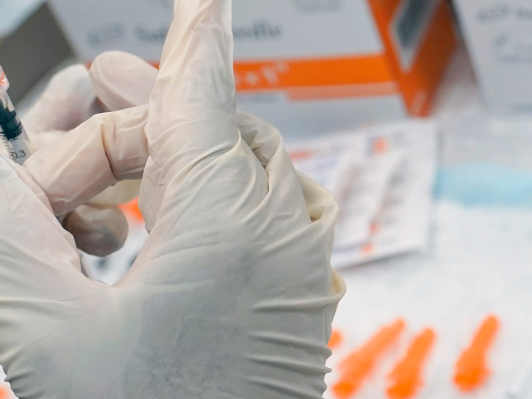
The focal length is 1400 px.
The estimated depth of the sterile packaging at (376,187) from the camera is 717 mm.
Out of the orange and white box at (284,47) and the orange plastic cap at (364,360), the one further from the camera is the orange and white box.
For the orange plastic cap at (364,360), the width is 12 mm.
